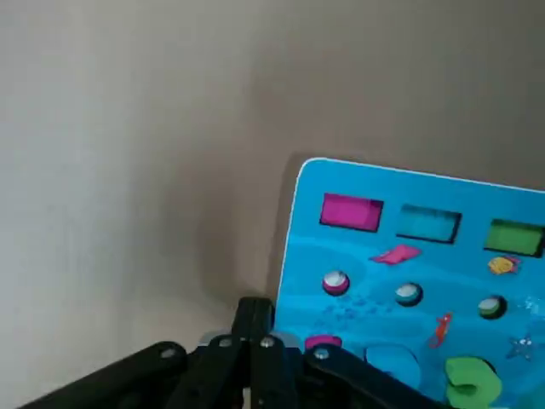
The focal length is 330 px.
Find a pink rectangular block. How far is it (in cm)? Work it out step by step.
Position in the image: (349, 212)
Edges: (322, 208), (380, 216)
Span in the image = √((380 − 322)² + (216 − 208)²) = 59 px
True span ≈ 2.5 cm
Depth = focal length × true span / span in the image = 330 × 2.5 / 59 = 14.0 cm
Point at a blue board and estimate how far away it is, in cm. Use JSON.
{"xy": [455, 273], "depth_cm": 14.4}
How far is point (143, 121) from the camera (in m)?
0.14
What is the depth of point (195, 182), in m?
0.14
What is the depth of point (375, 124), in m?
0.13
